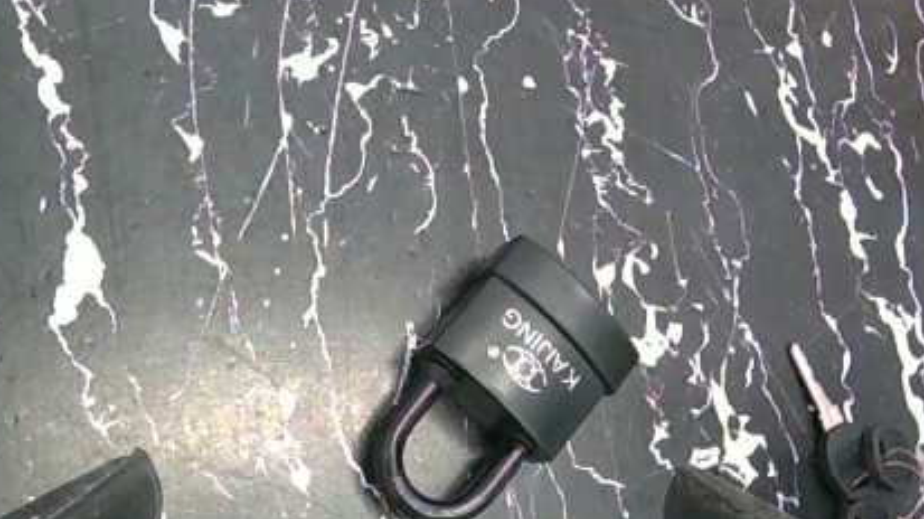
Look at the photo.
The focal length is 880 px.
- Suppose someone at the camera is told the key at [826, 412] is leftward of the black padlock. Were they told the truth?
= no
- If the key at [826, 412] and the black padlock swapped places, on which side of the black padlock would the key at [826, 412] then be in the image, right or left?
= left
